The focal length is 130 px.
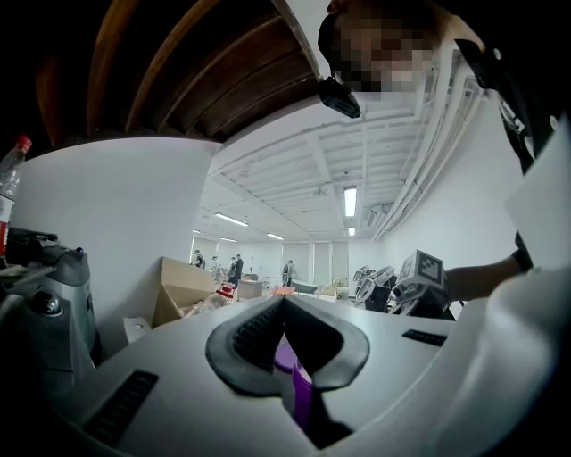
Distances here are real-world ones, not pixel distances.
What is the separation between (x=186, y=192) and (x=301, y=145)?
55.77 inches

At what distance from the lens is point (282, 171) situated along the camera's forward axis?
207.0 centimetres

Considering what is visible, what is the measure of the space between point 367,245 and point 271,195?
355.5cm

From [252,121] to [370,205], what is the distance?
3.021 m

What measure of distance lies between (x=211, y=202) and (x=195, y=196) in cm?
218.0

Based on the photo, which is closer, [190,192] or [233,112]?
[233,112]

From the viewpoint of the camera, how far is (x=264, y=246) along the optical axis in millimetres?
5158

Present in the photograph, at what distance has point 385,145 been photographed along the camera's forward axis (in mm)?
1274

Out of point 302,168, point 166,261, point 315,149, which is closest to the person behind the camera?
point 166,261

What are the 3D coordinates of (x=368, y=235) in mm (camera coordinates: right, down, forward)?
(2924, 213, 4076)

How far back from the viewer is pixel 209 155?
1.318 metres

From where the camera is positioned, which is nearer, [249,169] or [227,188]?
[249,169]

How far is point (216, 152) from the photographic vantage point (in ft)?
4.593

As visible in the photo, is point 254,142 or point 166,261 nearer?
point 166,261

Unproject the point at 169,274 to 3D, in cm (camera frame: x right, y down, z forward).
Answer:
(-90.4, 36.6, 86.4)

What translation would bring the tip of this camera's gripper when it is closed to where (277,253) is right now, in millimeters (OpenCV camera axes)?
(-161, 885, 4863)

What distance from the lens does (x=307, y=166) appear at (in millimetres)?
1906

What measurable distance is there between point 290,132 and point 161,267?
161.7 centimetres

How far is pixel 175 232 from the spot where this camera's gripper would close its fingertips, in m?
1.325

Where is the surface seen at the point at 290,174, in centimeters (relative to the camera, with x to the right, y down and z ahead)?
(13.8, -89.6, 212.1)

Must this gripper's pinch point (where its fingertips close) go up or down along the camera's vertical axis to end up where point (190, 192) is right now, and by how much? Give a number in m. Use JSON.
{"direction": "up", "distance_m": 0.413}

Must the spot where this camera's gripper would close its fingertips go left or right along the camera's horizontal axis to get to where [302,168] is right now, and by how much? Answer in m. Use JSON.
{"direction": "right", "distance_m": 0.313}

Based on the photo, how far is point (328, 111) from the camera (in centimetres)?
84.9

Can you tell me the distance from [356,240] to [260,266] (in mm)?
3623

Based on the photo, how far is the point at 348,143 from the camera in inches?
55.29

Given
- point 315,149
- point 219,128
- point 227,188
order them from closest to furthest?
point 219,128 < point 315,149 < point 227,188

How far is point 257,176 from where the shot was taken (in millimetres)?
2209
